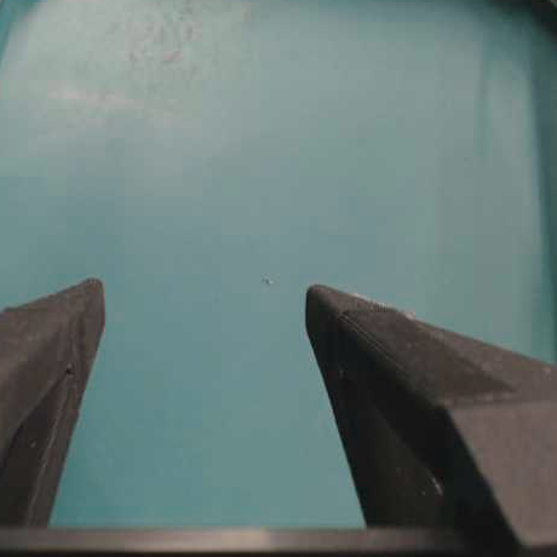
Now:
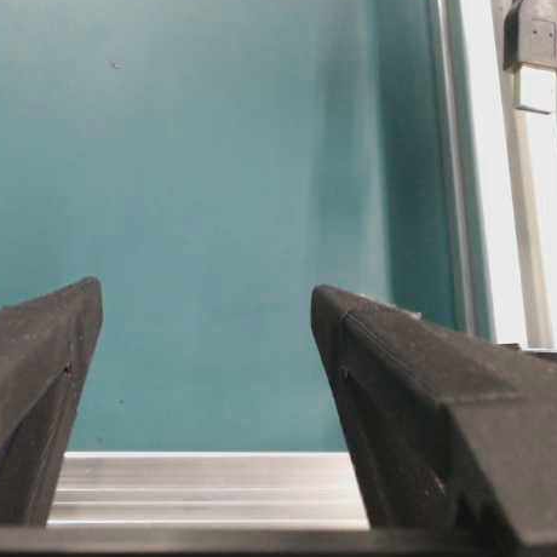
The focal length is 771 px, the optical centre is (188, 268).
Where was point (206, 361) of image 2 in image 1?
out of view
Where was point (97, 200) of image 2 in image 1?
[240, 430]
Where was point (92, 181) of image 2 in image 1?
[236, 407]
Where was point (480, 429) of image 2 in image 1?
on the gripper
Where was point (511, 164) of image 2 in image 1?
out of view
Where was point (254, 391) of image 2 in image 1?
out of view
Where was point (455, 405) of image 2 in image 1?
on the gripper
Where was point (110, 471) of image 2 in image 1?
out of view
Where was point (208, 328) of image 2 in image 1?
out of view
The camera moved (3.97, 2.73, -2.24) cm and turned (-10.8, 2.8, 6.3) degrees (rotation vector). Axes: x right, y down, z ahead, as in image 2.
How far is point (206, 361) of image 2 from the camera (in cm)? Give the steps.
In image 1: out of view, so can't triangulate
Depth ≈ 26.1 cm
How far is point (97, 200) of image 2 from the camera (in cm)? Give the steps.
In image 1: (240, 430)
Lens distortion: small
Corrected for the turn = (240, 430) rotated by (10.8, -2.8, -6.3) degrees = (211, 278)
Disparity in x = 211 − 97 = 114 px
Pixels from centre = 211 − 188 = 23 px
Depth = (focal length × move right − pixels from centre × move ahead) / disparity = (771 × 3.97 − 23 × (-2.24)) / 114 = (3060.87 − (-51.52)) / 114 = 3112.39 / 114 = 27.3 cm
